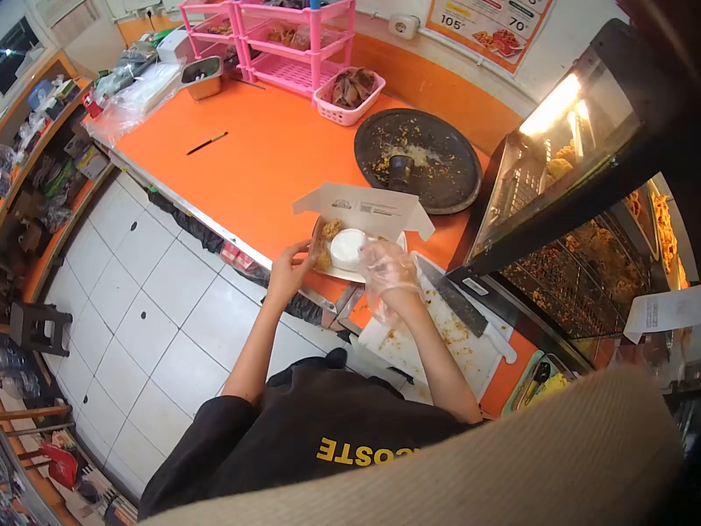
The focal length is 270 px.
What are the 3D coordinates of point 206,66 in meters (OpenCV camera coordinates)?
(-0.527, -0.762, 0.713)

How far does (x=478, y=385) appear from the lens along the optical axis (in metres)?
0.556

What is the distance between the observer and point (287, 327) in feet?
4.440

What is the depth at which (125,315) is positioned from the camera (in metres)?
1.212

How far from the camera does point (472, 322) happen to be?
58.0cm

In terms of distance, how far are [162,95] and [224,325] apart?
1.188 m

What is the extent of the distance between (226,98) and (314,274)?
706 mm

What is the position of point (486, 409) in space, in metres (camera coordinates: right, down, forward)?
(0.351, 0.360, 0.538)

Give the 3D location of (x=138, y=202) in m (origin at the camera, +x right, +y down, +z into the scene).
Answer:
(-1.477, -0.433, 1.431)

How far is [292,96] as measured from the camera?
709 millimetres

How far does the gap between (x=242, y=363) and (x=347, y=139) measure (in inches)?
25.11

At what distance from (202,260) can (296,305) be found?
64.1cm

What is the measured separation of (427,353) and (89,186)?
227.7 cm

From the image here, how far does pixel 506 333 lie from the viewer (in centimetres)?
58.7

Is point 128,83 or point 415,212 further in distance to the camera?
point 128,83

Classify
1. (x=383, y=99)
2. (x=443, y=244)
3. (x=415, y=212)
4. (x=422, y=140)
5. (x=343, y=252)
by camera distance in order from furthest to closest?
(x=383, y=99), (x=422, y=140), (x=443, y=244), (x=343, y=252), (x=415, y=212)

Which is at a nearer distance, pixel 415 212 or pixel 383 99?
pixel 415 212

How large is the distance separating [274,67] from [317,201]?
25.57 inches

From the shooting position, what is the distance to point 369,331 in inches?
21.87

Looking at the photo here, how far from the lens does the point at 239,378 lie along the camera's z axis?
14.18 inches

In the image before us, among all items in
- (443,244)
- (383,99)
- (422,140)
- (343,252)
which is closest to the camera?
(343,252)

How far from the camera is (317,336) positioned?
1379 mm
